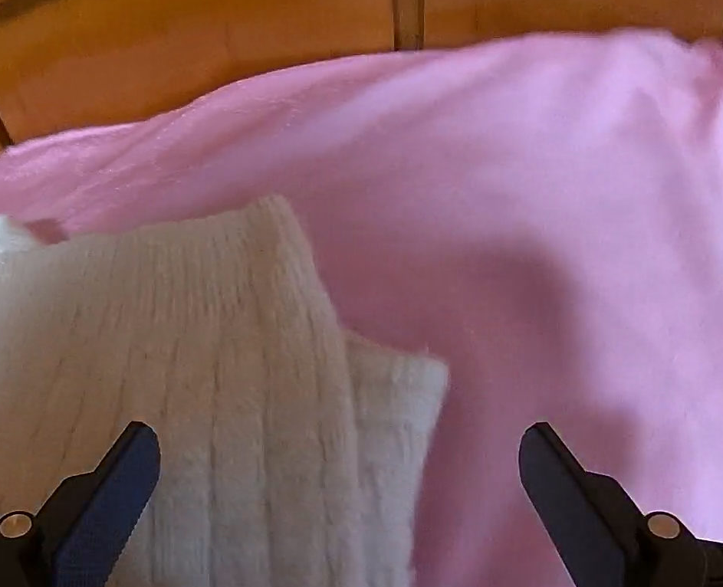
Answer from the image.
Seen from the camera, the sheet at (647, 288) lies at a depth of 19.3 cm.
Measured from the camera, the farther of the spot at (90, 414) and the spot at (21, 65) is the spot at (21, 65).
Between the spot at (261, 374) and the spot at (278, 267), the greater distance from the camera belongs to the spot at (278, 267).
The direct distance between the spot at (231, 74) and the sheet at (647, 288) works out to 33.9 cm.
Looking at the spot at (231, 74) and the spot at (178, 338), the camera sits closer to the spot at (178, 338).
